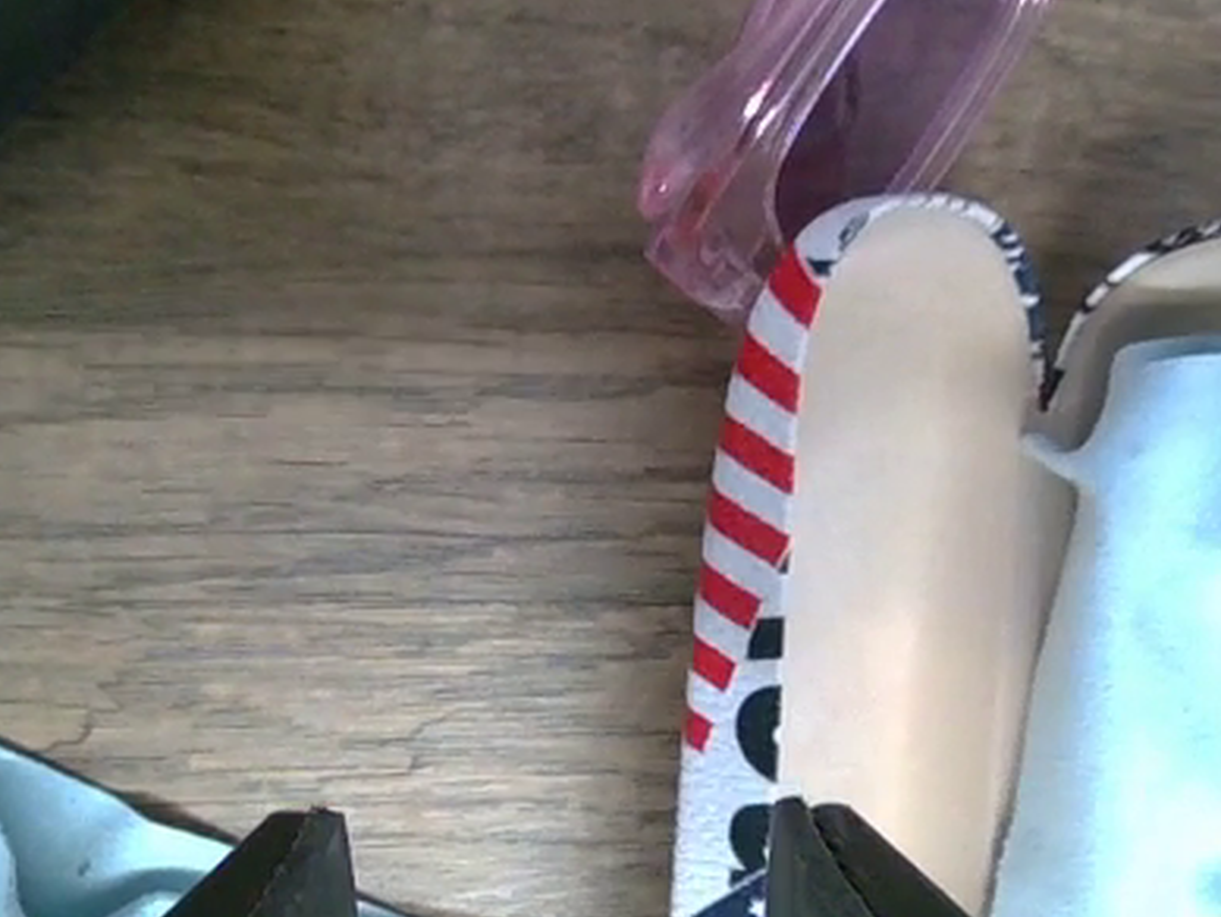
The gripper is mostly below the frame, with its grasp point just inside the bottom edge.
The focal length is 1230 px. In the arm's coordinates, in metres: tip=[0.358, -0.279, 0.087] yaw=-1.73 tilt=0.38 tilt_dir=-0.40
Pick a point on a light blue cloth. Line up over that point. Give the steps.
Light blue cloth: pixel (1181, 846)
Where the gripper would land: (510, 647)
Error right in the picture ≈ 0.082 m
Error up in the picture ≈ -0.021 m
Picture right, in the arm's axes = (cos(yaw), sin(yaw)) = (cos(-1.73), sin(-1.73)) = (-0.159, -0.987)
Picture up, in the arm's axes = (-sin(yaw), cos(yaw)) = (0.987, -0.159)
Move = error right * picture right + error up * picture up = 0.082 * (-0.159, -0.987) + (-0.021) * (0.987, -0.159) = (-0.034, -0.078) m
Target = tip + move = (0.358, -0.279) + (-0.034, -0.078) = (0.324, -0.357) m
Distance to move = sqrt((-0.034)^2 + (-0.078)^2) = 0.085 m
Already lined up (within 0.02 m)? 0.085 >= 0.02, so no
